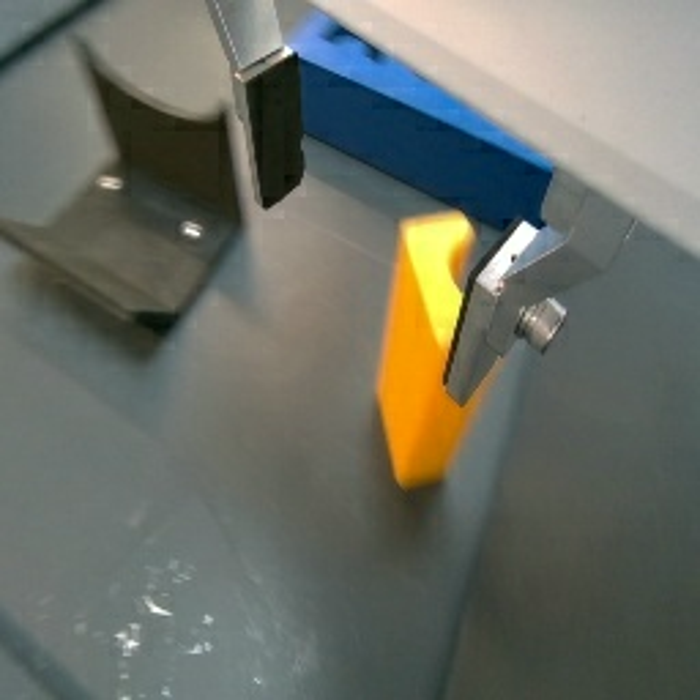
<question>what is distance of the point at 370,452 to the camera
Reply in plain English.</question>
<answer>Seen from the camera, the point at 370,452 lies at a depth of 0.241 metres.</answer>
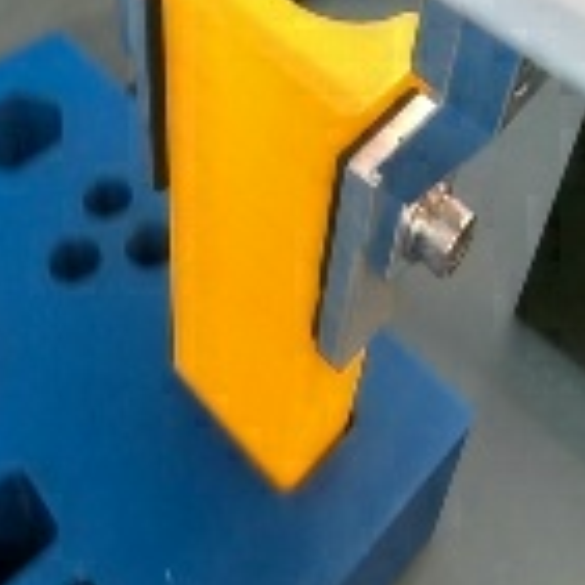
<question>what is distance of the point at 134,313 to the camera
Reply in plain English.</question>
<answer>Seen from the camera, the point at 134,313 lies at a depth of 0.206 metres.</answer>
